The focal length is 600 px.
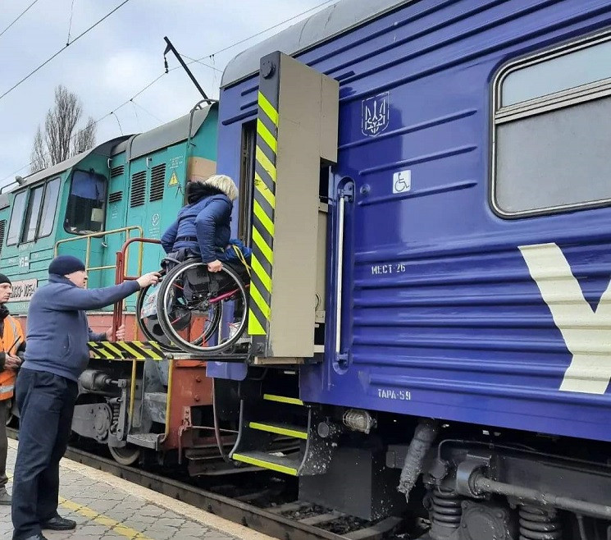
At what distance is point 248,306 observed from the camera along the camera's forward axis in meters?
4.03

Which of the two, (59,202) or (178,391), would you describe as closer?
(178,391)

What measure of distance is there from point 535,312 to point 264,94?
6.48 feet

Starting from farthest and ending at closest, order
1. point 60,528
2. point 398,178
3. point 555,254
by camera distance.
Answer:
point 60,528 → point 398,178 → point 555,254

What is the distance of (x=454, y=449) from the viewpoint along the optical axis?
324 cm

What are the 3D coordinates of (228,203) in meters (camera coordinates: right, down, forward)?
(-0.52, -0.45, 4.05)

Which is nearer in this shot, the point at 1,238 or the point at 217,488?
the point at 217,488

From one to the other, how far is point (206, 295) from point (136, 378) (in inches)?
101

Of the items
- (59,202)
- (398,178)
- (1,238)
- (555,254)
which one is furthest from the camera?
(1,238)

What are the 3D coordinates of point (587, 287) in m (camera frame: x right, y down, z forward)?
(1.18, 0.07, 2.51)

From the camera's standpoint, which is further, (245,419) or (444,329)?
(245,419)

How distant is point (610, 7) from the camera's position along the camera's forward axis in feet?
8.33

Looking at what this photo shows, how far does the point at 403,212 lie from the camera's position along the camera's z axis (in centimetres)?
335

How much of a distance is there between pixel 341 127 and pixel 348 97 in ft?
0.62

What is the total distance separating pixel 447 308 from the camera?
3.03 metres

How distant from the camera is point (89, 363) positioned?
23.3 feet

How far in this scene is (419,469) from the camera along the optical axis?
3.27 meters

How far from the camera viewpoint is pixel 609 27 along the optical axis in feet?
8.37

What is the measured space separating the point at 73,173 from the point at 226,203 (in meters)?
5.19

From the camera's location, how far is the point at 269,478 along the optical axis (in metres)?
6.44

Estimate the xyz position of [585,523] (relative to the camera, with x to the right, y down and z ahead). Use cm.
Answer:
(134, 122, 288)

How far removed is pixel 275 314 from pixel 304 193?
2.45 feet

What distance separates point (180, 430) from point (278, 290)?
2.77 meters
